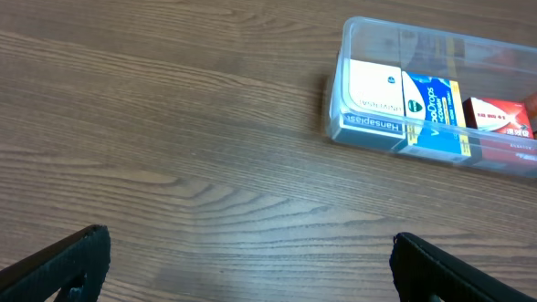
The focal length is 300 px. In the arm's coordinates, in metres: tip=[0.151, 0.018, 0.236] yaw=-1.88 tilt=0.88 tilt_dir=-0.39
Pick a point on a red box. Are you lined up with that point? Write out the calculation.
Red box: at (495, 115)
Going straight down, the gripper lands at: (227, 263)
Gap right in the image ≈ 0.344 m
Gap up in the image ≈ 0.179 m
Image right, in the arm's axes = (cos(yaw), sin(yaw)) = (cos(-1.88), sin(-1.88)) = (-0.304, -0.953)
Image up, in the arm's axes = (-sin(yaw), cos(yaw)) = (0.953, -0.304)
Move = gap right × image right + gap up × image up = 0.344 × (-0.304, -0.953) + 0.179 × (0.953, -0.304) = (0.066, -0.382) m
Goal = tip + move = (0.151, 0.018) + (0.066, -0.382) = (0.217, -0.364) m
Distance to move = √(0.066² + (-0.382)²) = 0.388 m
Lined up (within 0.02 m)? 0.388 ≥ 0.02, so no
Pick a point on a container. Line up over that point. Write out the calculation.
Container: at (405, 63)
Going straight down, the gripper lands at: (227, 263)
Gap right in the image ≈ 0.231 m
Gap up in the image ≈ 0.249 m
Image right, in the arm's axes = (cos(yaw), sin(yaw)) = (cos(-1.88), sin(-1.88)) = (-0.304, -0.953)
Image up, in the arm's axes = (-sin(yaw), cos(yaw)) = (0.953, -0.304)
Move = gap right × image right + gap up × image up = 0.231 × (-0.304, -0.953) + 0.249 × (0.953, -0.304) = (0.167, -0.296) m
Goal = tip + move = (0.151, 0.018) + (0.167, -0.296) = (0.318, -0.278) m
Distance to move = √(0.167² + (-0.296)²) = 0.340 m
Lined up before moving (within 0.02 m)? 0.340 ≥ 0.02, so no
